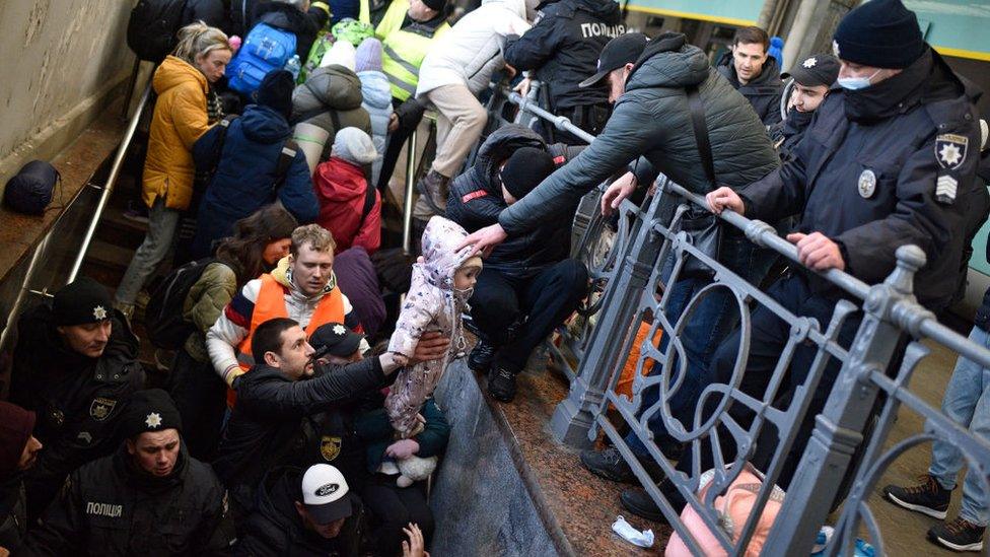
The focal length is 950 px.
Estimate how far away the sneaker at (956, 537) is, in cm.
457.4
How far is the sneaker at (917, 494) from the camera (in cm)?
489.8
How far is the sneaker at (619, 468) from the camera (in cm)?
418.4
